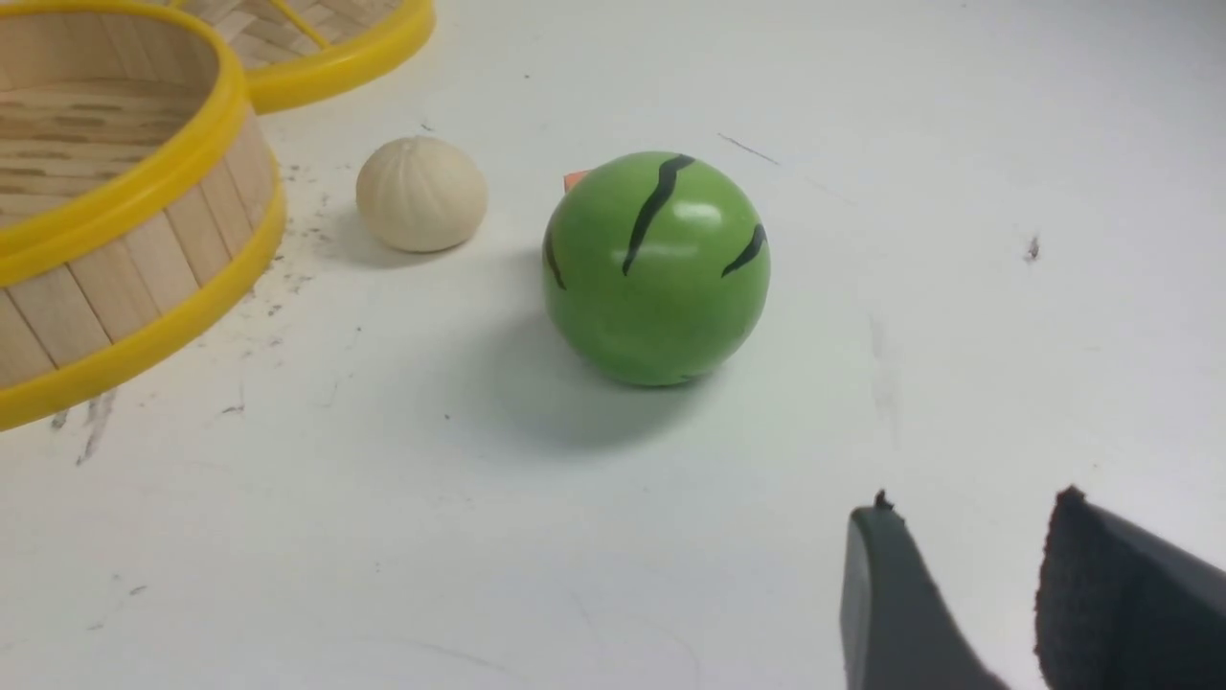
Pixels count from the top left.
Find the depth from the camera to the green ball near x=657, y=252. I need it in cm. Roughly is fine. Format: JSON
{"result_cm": 26}

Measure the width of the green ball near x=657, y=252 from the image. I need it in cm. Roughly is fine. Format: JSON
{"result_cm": 7}

